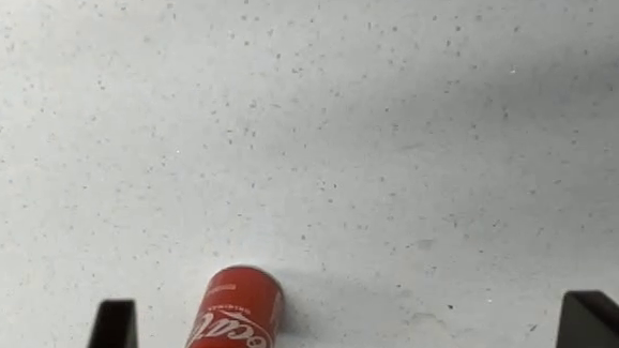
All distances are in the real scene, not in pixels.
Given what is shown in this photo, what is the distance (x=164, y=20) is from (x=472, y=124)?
0.645ft

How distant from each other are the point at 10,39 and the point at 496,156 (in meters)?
0.315

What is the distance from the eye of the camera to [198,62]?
489 millimetres

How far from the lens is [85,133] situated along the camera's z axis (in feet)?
1.705

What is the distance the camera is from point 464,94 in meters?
0.484

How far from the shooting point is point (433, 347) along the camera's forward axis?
0.570 metres

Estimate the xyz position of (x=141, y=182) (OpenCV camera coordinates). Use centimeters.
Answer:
(-11.6, 0.6, 53.3)

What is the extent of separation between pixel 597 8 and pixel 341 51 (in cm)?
13.8

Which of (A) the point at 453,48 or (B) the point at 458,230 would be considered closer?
(A) the point at 453,48

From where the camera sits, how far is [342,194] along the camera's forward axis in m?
0.521

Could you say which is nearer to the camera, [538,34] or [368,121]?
[538,34]

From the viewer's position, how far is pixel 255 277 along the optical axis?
1.793 ft

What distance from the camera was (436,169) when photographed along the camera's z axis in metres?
0.507

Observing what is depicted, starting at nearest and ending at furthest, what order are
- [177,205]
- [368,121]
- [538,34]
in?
1. [538,34]
2. [368,121]
3. [177,205]

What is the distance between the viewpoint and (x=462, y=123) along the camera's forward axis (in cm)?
49.2

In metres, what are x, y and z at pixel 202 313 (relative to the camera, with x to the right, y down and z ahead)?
(-0.071, 0.093, 0.511)

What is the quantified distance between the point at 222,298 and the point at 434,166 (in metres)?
0.162

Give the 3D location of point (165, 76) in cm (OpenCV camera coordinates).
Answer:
(-9.2, -6.2, 49.6)

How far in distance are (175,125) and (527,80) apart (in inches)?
8.47

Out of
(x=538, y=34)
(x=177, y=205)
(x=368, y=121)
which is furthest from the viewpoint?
(x=177, y=205)

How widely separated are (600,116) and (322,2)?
6.79 inches

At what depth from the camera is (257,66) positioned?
0.487 m

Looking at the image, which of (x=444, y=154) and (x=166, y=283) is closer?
(x=444, y=154)
